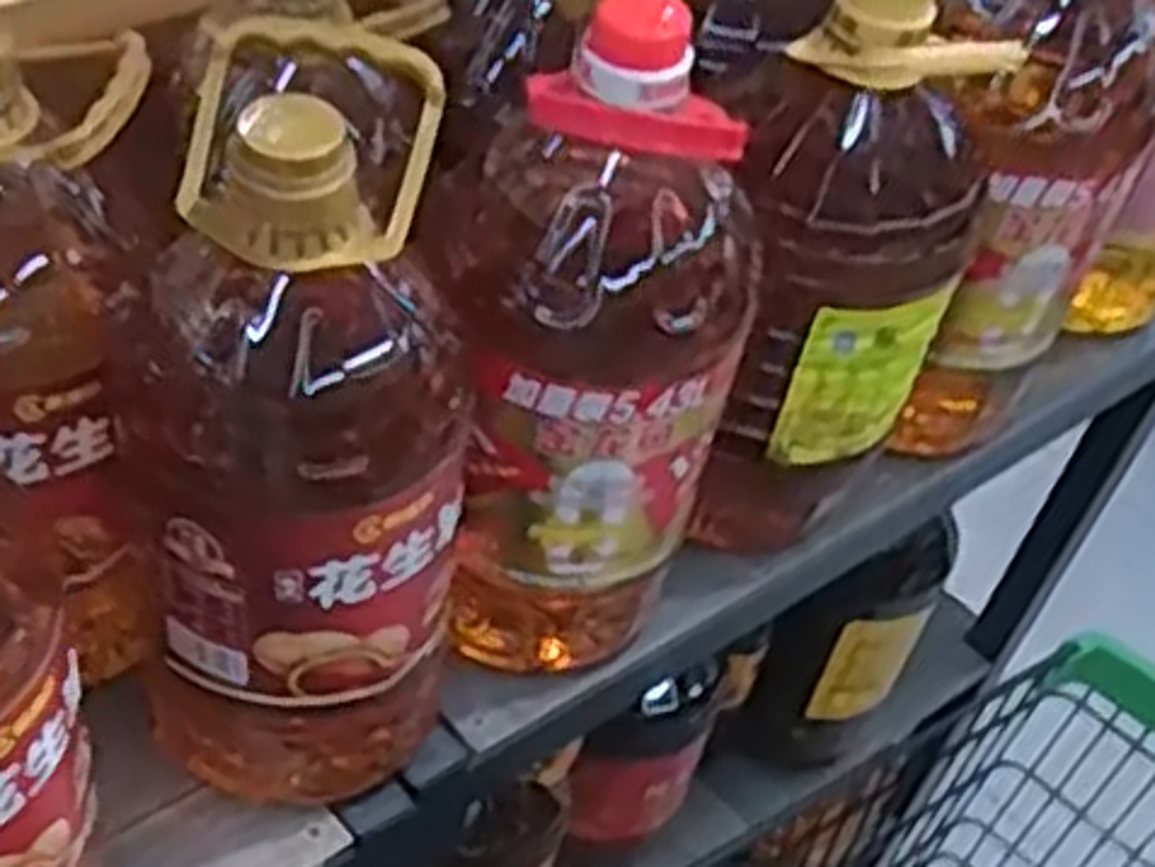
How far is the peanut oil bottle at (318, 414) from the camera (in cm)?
68.6
